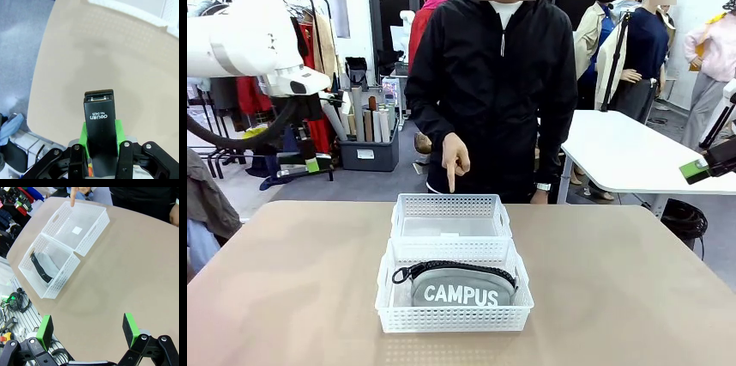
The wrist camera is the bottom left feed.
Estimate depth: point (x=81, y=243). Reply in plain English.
Its depth is about 48.4 cm.
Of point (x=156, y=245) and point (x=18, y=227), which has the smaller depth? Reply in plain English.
That's point (x=156, y=245).
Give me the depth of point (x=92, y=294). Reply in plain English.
Approximately 47.2 cm.
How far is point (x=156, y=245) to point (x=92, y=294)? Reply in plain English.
Best guess: 28.2 cm.
